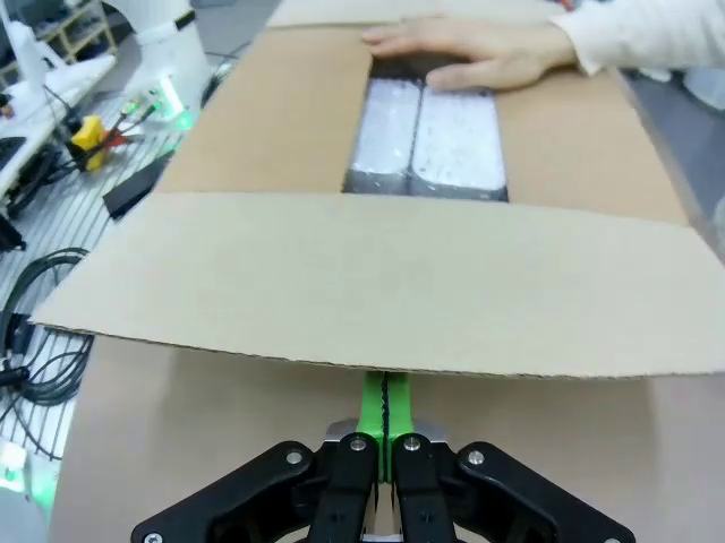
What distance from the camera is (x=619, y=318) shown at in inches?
5.52

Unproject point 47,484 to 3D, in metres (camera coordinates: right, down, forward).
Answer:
(-0.387, 0.250, 0.345)

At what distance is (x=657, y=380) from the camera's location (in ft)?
0.829

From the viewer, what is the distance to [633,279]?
6.29 inches

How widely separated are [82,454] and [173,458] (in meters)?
0.085

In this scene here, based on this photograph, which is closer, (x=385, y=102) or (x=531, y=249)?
(x=531, y=249)

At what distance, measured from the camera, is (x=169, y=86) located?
63.4 centimetres

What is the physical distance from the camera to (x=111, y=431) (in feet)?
0.825

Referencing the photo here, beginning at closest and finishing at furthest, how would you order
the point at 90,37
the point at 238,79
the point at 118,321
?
the point at 118,321 < the point at 238,79 < the point at 90,37

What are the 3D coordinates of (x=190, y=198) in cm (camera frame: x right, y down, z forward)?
(-9.9, -4.7, 21.8)

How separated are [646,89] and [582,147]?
110.92 inches

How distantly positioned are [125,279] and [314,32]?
0.318 metres

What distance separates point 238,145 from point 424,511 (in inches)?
9.43

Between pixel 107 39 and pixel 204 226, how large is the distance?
145.73 inches

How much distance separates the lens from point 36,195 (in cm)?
62.7

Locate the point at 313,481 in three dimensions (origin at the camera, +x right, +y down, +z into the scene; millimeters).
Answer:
(-13, 51, 95)

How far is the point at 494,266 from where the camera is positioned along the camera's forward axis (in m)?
0.166

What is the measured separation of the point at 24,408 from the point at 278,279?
1.703 feet

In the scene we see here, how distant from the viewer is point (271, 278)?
159mm

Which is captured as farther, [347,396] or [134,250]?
[347,396]

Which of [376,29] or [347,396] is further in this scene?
[376,29]

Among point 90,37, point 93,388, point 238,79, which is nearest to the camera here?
point 93,388

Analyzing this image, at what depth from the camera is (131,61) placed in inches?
98.44
